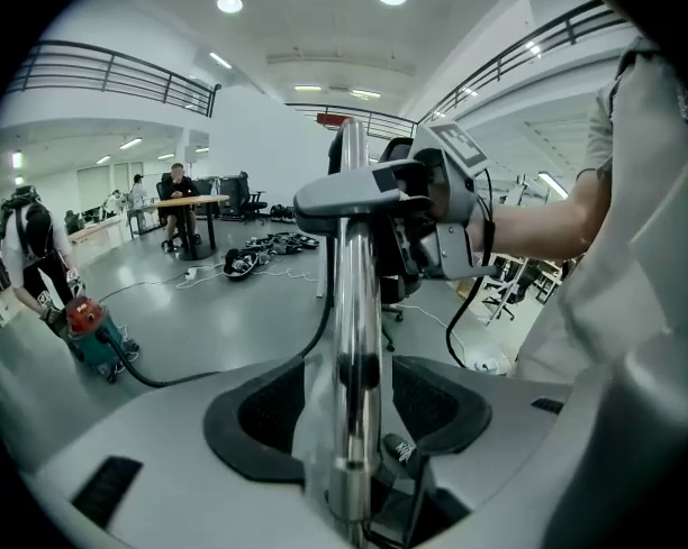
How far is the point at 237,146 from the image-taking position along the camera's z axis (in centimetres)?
334.6

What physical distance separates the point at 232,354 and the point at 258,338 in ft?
0.66

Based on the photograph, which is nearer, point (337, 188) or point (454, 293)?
point (337, 188)

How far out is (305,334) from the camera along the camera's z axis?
3.855ft

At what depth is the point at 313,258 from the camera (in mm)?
2386

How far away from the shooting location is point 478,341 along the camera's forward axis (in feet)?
4.15

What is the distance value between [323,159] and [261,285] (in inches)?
142.13

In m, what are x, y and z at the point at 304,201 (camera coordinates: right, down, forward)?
(-0.031, -0.056, 0.123)

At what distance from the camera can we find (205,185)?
333.5 centimetres

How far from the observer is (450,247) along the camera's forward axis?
0.435 feet

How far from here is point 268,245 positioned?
227.4 cm

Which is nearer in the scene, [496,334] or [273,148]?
[496,334]

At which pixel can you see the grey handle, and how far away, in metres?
[337,193], 0.120 metres

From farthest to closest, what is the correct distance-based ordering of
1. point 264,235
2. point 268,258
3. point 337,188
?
point 264,235 > point 268,258 > point 337,188

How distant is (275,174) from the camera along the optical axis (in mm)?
3753

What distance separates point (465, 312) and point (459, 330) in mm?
435

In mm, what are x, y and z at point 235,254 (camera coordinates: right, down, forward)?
(-1184, -222, 1679)

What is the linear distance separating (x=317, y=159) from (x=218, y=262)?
10.959 feet
